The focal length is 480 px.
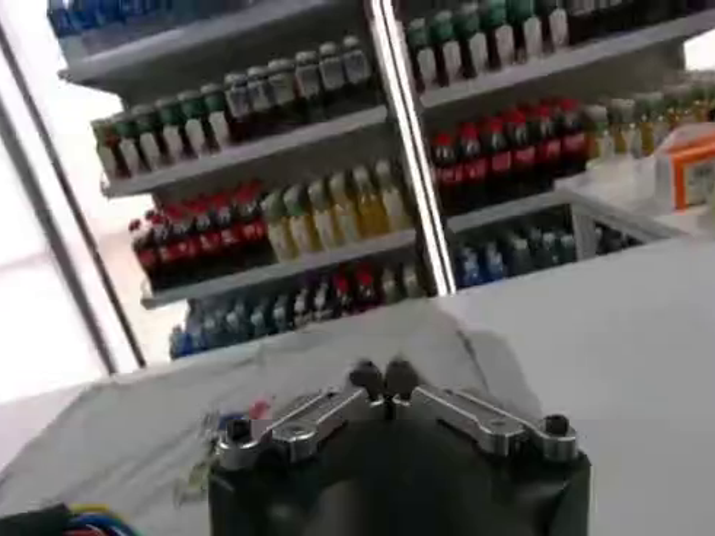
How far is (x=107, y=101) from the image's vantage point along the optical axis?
1942mm

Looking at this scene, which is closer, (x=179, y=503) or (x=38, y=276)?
(x=179, y=503)

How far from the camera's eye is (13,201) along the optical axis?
2127mm

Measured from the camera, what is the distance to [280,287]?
1686 mm

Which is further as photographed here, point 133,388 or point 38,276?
point 38,276

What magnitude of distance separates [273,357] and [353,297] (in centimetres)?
82.2

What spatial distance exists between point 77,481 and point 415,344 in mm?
387

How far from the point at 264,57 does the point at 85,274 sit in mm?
1295

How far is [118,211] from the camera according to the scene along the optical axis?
208.4 centimetres

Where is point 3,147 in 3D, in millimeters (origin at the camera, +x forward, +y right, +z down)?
(2030, -1465, -496)

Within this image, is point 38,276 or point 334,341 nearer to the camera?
point 334,341

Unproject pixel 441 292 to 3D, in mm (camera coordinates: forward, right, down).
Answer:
(1359, 239, 68)

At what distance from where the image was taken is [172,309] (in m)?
2.19

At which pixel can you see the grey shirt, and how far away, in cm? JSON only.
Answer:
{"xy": [324, 372], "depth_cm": 57.3}

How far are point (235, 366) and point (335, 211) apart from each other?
822mm

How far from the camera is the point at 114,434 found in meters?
0.57

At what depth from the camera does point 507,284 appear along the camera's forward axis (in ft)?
2.19

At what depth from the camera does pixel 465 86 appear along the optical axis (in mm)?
1305
